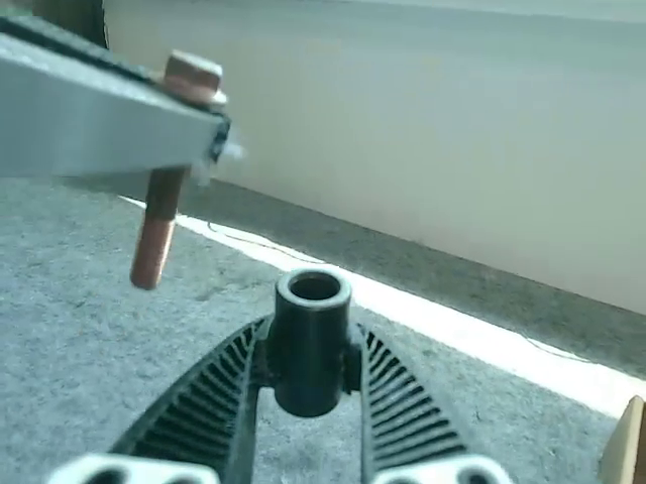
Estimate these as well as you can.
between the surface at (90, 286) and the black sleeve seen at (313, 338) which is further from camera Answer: The surface at (90, 286) sits farther back.
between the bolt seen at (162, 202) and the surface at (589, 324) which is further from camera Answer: The surface at (589, 324) sits farther back.
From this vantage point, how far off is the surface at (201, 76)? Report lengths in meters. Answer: The depth is 0.122 m.
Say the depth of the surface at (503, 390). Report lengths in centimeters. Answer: It's roughly 31.7 cm from the lens.
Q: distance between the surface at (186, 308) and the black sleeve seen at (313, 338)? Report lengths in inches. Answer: The distance is about 11.6 in.
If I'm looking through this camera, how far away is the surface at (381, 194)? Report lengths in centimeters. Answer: Around 52.3 cm.
